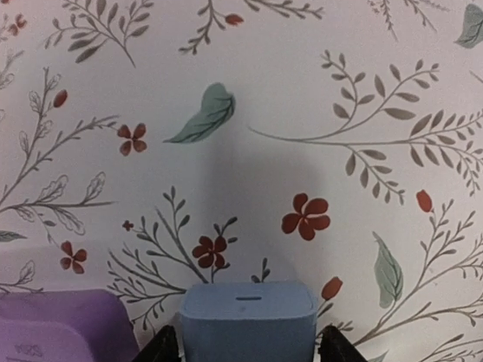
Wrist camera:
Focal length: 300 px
**Question:** Slicing the image top to bottom at a point between the blue cube socket and the purple power strip, would the purple power strip be in the left or right half?
**Answer:** left

**Question:** Which way should the purple power strip slide to get farther from the centre of the photo, left or right?
**Answer:** left

